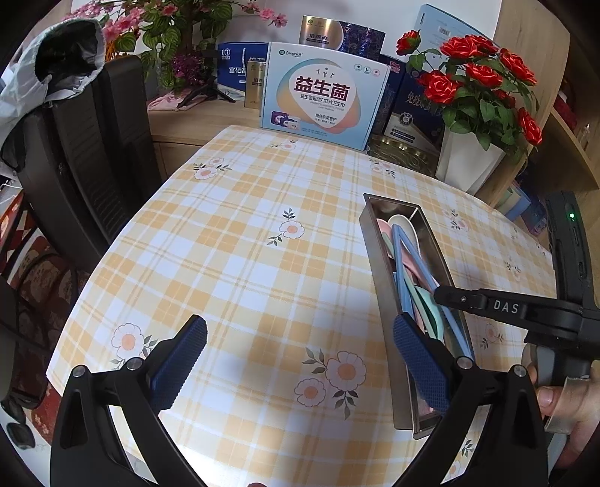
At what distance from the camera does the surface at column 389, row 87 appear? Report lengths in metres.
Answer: 0.506 metres.
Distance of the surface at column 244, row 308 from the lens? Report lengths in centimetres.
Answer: 21.9 centimetres.
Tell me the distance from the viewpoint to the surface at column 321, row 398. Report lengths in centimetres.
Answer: 17.4 centimetres.
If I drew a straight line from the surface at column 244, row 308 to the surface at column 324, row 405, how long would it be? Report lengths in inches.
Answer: 4.8 inches.
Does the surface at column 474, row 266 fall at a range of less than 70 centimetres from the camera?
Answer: Yes.
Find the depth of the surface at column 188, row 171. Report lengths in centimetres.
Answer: 34.2 centimetres.
